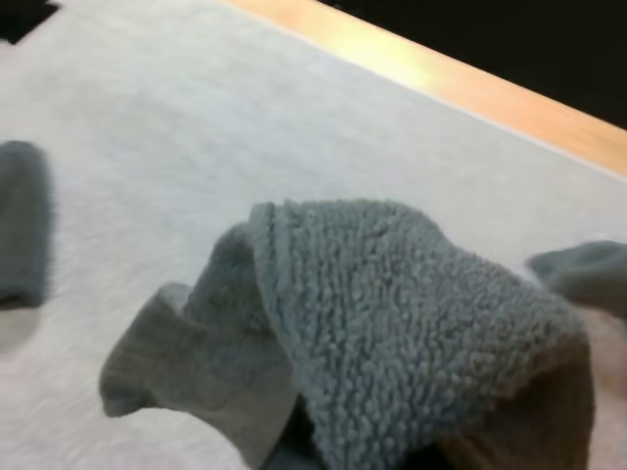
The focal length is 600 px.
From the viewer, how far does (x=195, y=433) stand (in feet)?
1.404

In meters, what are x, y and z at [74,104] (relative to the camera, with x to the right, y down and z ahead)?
(-0.235, -0.134, 0.576)

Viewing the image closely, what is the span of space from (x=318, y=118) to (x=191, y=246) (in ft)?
0.553

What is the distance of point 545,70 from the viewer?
565 mm

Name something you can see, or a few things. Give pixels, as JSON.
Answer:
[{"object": "crumpled towel", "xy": [391, 322]}]

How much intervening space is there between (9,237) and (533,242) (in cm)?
40.8

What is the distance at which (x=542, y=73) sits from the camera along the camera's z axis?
563 millimetres

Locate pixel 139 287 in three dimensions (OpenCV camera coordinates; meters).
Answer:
(-0.146, 0.035, 0.484)

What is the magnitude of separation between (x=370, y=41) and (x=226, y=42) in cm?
14.5

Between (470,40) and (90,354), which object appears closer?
(90,354)

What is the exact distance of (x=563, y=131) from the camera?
0.531 metres

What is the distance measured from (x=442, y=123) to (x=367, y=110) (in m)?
0.070

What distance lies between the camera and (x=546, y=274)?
1.527ft

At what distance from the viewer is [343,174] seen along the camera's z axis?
20.66 inches

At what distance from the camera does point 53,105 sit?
0.576 meters

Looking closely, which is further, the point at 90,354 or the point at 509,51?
the point at 509,51

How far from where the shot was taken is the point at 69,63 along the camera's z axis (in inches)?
23.66
